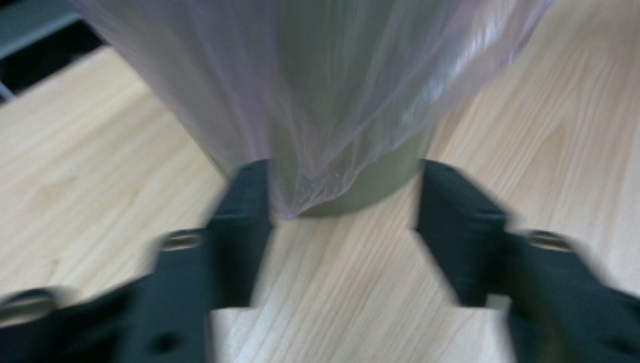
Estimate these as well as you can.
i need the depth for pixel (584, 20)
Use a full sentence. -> The distance from the camera to pixel (584, 20) is 303 mm.
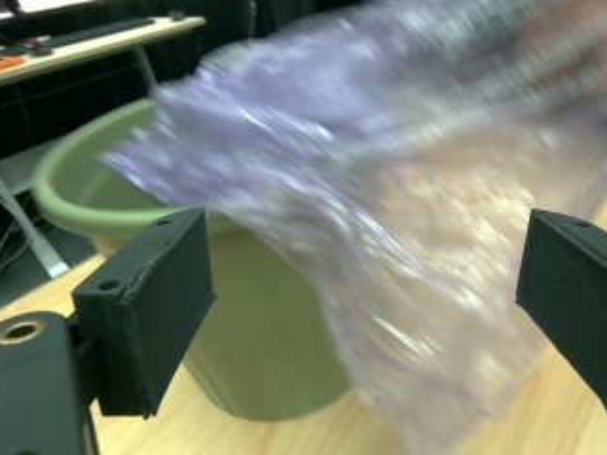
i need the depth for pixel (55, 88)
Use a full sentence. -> The distance from the camera to pixel (55, 88) is 1844 mm.
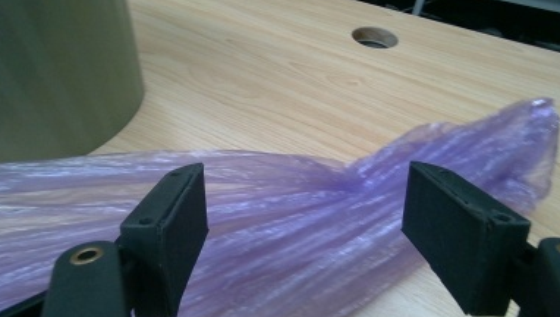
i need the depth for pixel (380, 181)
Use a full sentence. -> The distance from the camera to pixel (380, 181) is 201 mm.
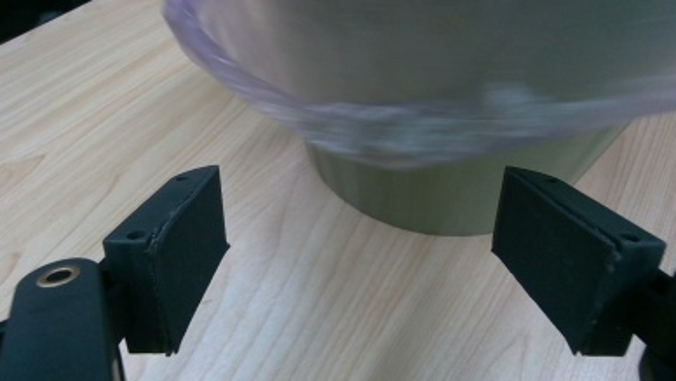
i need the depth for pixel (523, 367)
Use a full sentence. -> The distance from the camera to pixel (523, 367) is 152 mm.
